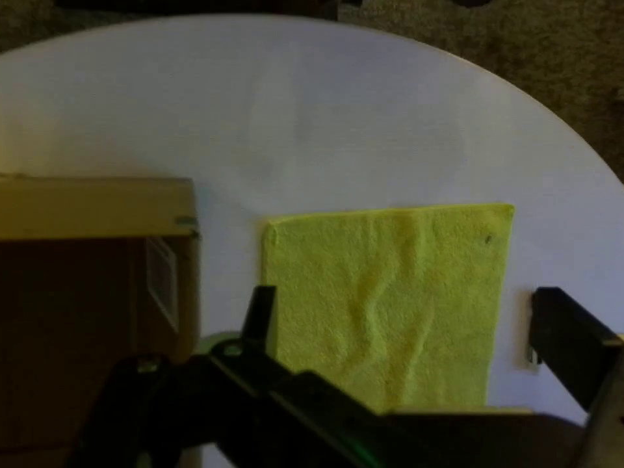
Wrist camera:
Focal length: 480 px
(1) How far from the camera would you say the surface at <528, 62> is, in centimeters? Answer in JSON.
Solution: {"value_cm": 137}
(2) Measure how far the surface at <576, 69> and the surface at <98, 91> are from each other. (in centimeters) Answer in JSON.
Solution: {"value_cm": 141}
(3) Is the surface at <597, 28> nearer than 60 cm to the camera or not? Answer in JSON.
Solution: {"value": false}
